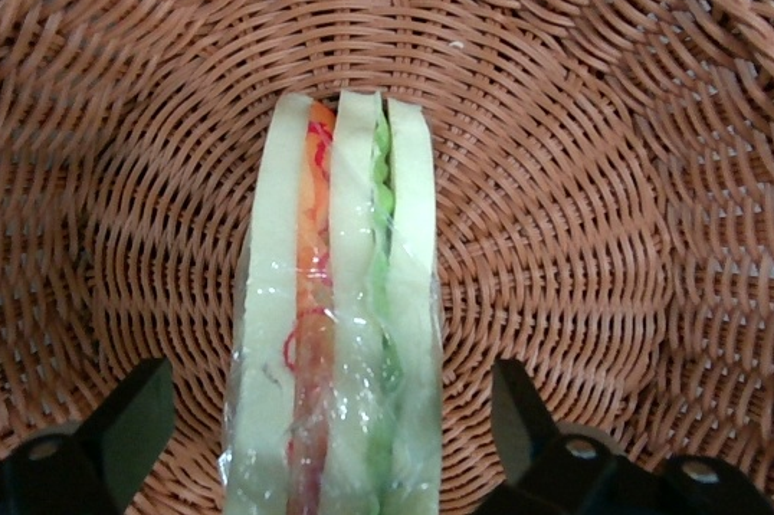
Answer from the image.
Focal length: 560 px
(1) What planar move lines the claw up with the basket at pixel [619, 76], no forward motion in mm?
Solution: 93mm right and 86mm up
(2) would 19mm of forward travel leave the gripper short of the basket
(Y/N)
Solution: Y
